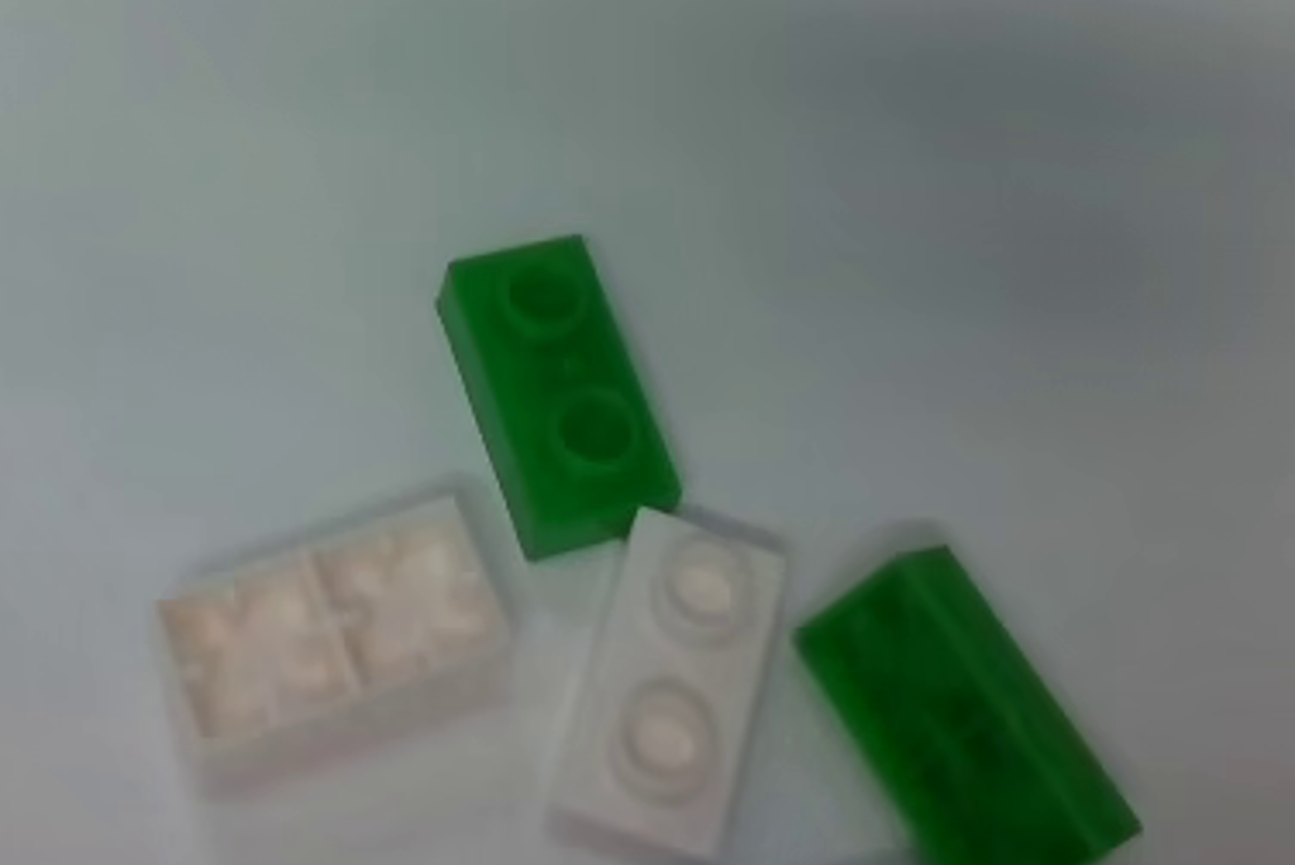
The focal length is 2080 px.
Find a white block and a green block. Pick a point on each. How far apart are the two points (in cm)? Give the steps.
White block: pixel (349, 639), depth ≈ 20.5 cm
Green block: pixel (570, 432), depth ≈ 21.5 cm
Offset across the image ≈ 2.9 cm
Depth offset = 21.5 - 20.5 = 1.0 cm
Total distance = √(offset across the image² + depth offset²) = √(2.9² + 1.0²) = 3.1 cm
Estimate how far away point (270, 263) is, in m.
0.228
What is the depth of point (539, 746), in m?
0.203
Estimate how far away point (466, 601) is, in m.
0.207
